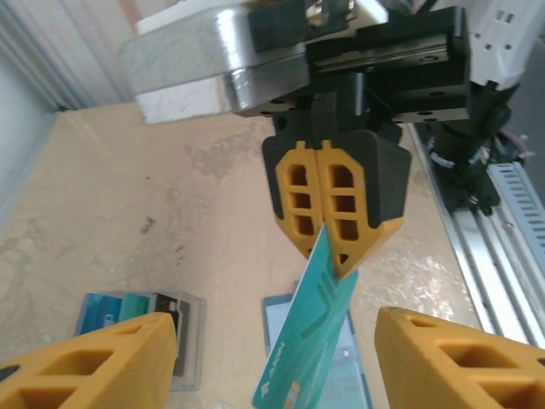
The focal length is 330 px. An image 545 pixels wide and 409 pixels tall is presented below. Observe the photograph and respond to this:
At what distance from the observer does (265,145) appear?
151 mm

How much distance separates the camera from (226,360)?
394mm

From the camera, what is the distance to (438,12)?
4.26 inches

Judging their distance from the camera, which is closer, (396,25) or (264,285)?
(396,25)

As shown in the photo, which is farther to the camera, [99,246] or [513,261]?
[99,246]

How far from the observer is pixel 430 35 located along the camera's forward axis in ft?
0.367

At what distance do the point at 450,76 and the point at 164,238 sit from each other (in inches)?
17.88

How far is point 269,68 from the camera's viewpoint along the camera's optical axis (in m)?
0.085

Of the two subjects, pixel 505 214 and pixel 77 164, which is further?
pixel 77 164

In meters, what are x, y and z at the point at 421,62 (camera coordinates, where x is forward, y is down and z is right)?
(0.123, -0.052, 0.057)

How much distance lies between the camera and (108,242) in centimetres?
51.5

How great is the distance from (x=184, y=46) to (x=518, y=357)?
0.320ft

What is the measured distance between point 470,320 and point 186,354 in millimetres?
337

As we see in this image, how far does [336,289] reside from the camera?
157mm

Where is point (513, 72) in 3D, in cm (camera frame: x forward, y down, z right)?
(36.3, -14.4, 27.1)

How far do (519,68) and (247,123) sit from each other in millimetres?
410

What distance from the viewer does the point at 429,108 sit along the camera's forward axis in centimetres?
14.7

